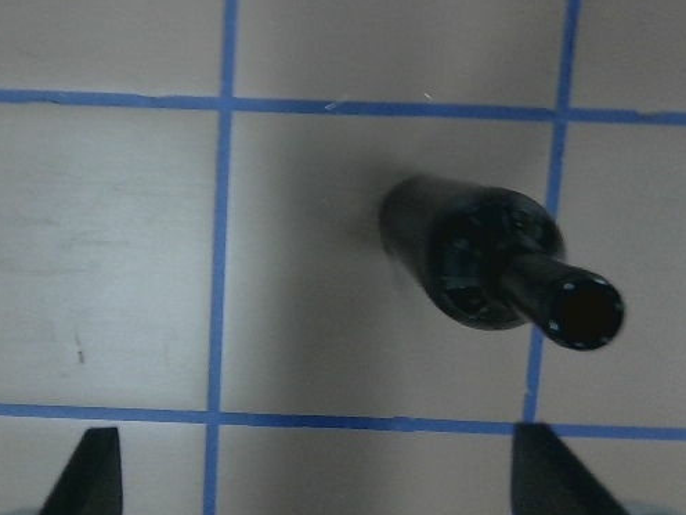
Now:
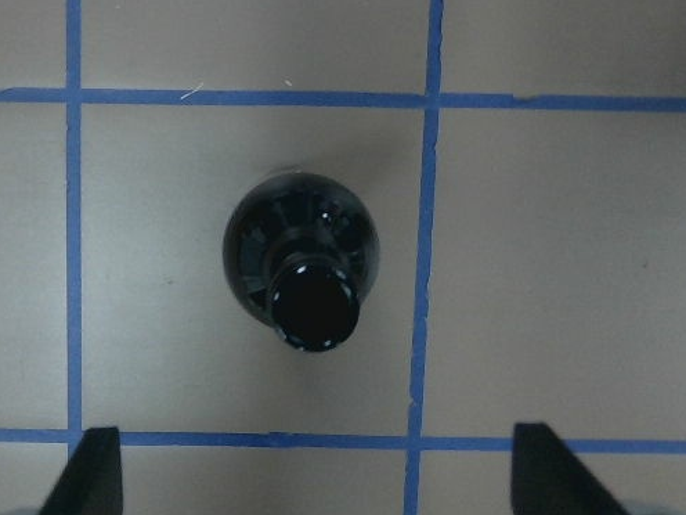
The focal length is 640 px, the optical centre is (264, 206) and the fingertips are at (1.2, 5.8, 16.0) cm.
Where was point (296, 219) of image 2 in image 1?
[495, 229]
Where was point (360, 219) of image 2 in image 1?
[549, 225]
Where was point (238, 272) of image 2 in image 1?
[437, 272]
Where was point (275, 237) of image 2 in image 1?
[481, 245]
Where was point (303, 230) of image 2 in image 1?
[510, 239]
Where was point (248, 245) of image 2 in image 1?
[450, 251]
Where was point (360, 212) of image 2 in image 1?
[547, 218]
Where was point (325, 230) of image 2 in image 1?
[527, 238]
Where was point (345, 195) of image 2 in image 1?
[530, 204]
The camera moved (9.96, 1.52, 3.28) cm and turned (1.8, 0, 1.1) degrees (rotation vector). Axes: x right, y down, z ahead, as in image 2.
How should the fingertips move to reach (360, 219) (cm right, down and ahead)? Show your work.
Match in image 1: (549, 225)
Lens distortion: small
Corrected for the turn = (549, 225) rotated by (-1.8, 0, -1.1) degrees = (550, 240)
Shift in x = 550 - 360 = 190 px
Pixels from centre = 550 - 264 = 286 px
Depth = (focal length · move right - pixels from centre · move ahead) / shift = (640 · 9.96 - 286 · 3.28) / 190 = (6374.4 - 938.08) / 190 = 5436.32 / 190 = 28.6 cm
Right of the camera = (x - centre x) · depth / focal length = (360 - 264) · 28.6 / 640 = 4.3 cm
Down from the camera = (y - centre y) · depth / focal length = (219 - 206) · 28.6 / 640 = 0.6 cm
From the fingertips = (right, down, depth) - fingertips = (4.3, 0.6, 28.6) - (1.2, 5.8, 16.0) = (3.1, -5.2, 12.6) cm
Between the fingers? no
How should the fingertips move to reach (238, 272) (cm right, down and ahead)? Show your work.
Match in image 1: (437, 272)
Lens distortion: small
Corrected for the turn = (437, 272) rotated by (-1.8, 0, -1.1) degrees = (439, 289)
Shift in x = 439 - 238 = 201 px
Pixels from centre = 439 - 264 = 175 px
Depth = (focal length · move right - pixels from centre · move ahead) / shift = (640 · 9.96 - 175 · 3.28) / 201 = (6374.4 - 574) / 201 = 5800.4 / 201 = 28.9 cm
Right of the camera = (x - centre x) · depth / focal length = (238 - 264) · 28.9 / 640 = -1.2 cm
Down from the camera = (y - centre y) · depth / focal length = (272 - 206) · 28.9 / 640 = 3.0 cm
From the fingertips = (right, down, depth) - fingertips = (-1.2, 3.0, 28.9) - (1.2, 5.8, 16.0) = (-2.4, -2.8, 12.9) cm
Between the fingers? no
